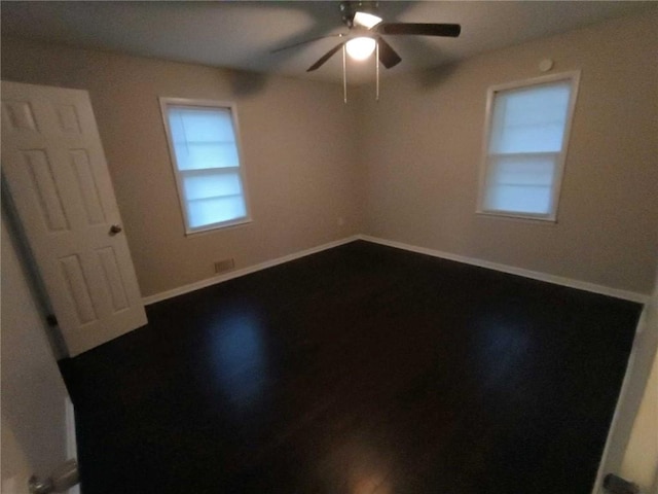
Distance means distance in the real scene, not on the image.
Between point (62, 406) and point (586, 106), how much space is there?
450 cm

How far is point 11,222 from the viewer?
207 cm

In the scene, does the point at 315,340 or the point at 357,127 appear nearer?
the point at 315,340

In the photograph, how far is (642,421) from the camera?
0.52 meters

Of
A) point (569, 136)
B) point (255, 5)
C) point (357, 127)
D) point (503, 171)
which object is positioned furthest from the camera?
point (357, 127)

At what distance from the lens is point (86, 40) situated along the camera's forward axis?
2.35 m

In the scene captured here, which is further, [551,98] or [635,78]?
[551,98]

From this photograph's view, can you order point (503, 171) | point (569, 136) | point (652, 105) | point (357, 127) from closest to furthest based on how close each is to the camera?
point (652, 105) < point (569, 136) < point (503, 171) < point (357, 127)

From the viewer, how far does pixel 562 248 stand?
3.02 meters

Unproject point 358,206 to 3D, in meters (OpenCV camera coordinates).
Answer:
(0.52, -0.72, 5.05)

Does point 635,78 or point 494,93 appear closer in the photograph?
point 635,78

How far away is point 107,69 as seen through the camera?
103 inches

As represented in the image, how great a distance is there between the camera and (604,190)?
8.81ft

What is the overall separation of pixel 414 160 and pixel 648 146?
7.39 feet

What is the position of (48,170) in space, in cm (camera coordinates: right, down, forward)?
(-209, -57, 211)

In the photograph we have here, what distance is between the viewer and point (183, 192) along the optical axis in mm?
3256

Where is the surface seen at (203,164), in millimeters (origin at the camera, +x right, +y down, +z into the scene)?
(-1493, -981, 3365)

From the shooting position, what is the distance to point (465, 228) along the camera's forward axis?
3.76 m

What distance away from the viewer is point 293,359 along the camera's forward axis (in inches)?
85.4

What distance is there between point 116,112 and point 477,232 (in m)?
4.20

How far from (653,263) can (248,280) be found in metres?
4.10

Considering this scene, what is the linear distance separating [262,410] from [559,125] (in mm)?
3693

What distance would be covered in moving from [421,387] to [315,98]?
12.8 ft
